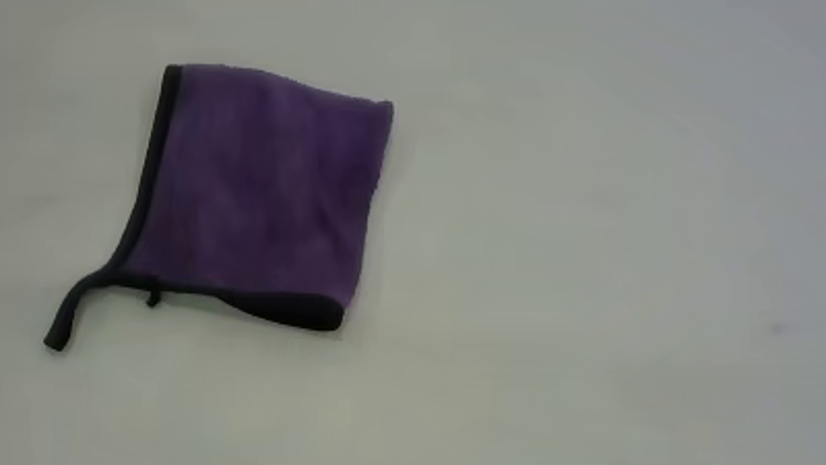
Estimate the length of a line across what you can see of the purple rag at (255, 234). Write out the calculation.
Physical size ≈ 10.7 cm
Edge pixels: (134, 205), (361, 260)
Size in pixels = √((361 - 134)² + (260 - 205)²) = 234 px
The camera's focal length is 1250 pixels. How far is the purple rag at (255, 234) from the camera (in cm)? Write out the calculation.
Distance = focal length × physical size / size in pixels = 1250 × 10.7 / 234 = 57.2 cm
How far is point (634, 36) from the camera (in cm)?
65.1
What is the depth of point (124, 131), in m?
0.608
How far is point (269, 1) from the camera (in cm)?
65.6
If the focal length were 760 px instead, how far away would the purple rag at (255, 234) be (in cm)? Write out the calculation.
Distance = focal length × physical size / size in pixels = 760 × 10.7 / 234 = 34.8 cm
